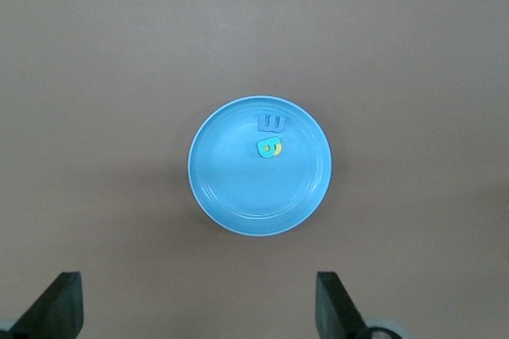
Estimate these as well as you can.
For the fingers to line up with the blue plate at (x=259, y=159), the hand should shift 58 mm right.
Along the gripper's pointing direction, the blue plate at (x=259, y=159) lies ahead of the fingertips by 401 mm.
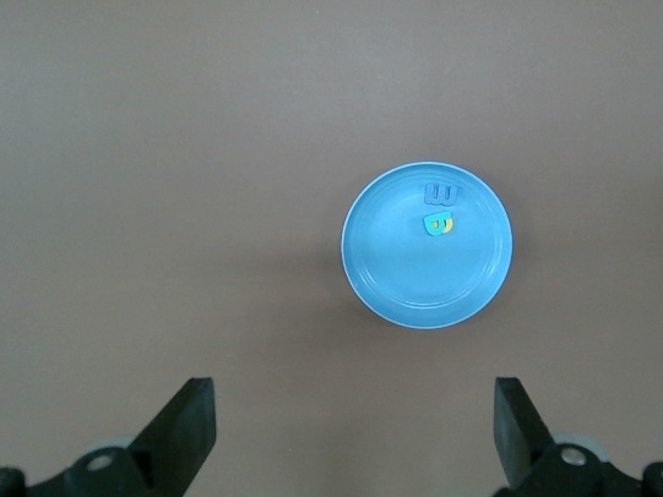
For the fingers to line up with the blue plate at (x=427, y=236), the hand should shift 58 mm right.
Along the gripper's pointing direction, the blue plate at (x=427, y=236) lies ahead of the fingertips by 404 mm.
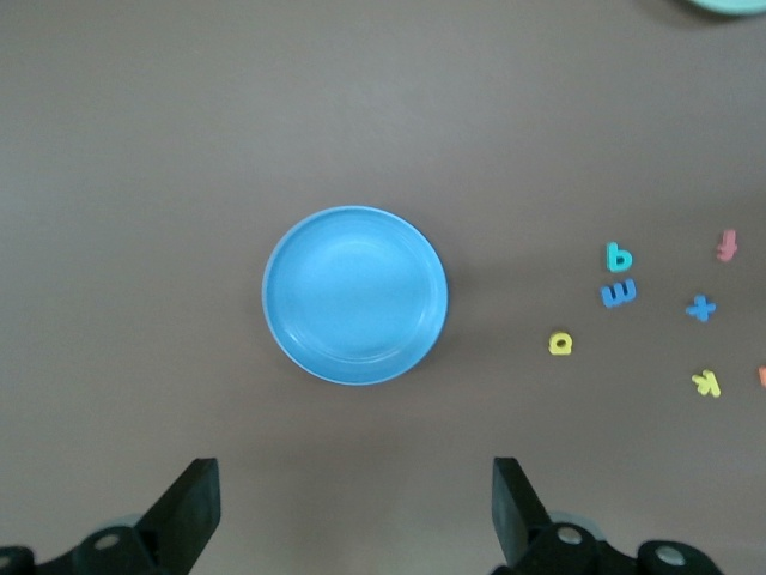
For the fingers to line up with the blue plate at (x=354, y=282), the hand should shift 25 mm left.
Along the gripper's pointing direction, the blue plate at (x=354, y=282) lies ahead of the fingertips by 354 mm.
